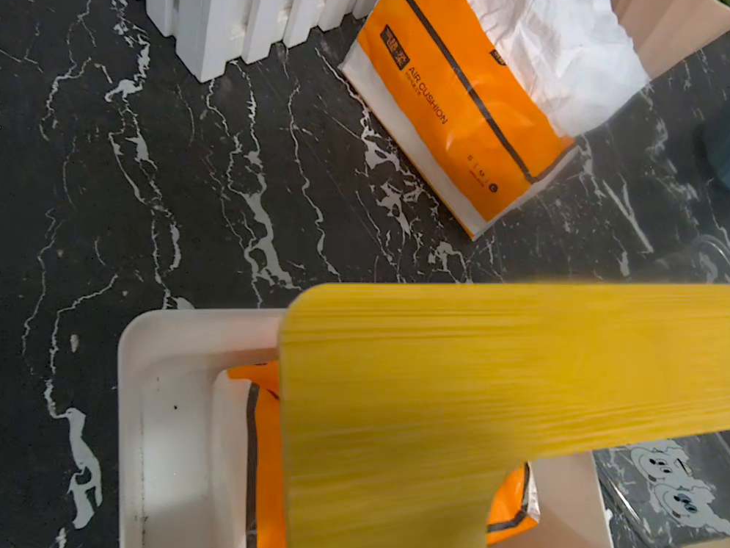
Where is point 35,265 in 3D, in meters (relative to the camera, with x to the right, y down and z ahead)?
(-0.166, -0.003, 0.266)

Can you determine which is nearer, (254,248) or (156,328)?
(156,328)

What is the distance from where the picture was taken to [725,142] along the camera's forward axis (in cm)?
51.9

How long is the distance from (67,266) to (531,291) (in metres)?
0.243

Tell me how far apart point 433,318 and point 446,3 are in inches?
10.69

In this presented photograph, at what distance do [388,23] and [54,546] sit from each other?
0.328m

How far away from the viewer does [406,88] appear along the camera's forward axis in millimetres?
342

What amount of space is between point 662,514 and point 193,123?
43.0cm

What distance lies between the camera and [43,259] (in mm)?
268

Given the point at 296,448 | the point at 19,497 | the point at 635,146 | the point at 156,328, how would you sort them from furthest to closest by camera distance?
the point at 635,146 → the point at 19,497 → the point at 156,328 → the point at 296,448

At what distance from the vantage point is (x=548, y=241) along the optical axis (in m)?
0.407

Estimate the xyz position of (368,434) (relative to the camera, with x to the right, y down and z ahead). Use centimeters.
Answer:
(0.1, 3.5, 11.0)

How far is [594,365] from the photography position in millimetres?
133

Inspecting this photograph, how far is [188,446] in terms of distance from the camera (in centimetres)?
25.8

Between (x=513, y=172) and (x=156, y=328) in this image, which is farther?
(x=513, y=172)

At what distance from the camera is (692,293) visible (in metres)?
0.152

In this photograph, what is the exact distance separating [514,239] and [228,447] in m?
0.274

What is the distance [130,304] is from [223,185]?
0.088 m

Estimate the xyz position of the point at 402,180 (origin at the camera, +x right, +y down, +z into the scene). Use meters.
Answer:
(0.029, -0.064, 0.371)

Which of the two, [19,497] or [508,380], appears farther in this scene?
[19,497]

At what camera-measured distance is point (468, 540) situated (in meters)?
0.110

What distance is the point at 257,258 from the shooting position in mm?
309

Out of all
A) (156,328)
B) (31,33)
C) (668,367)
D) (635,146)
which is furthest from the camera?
(635,146)
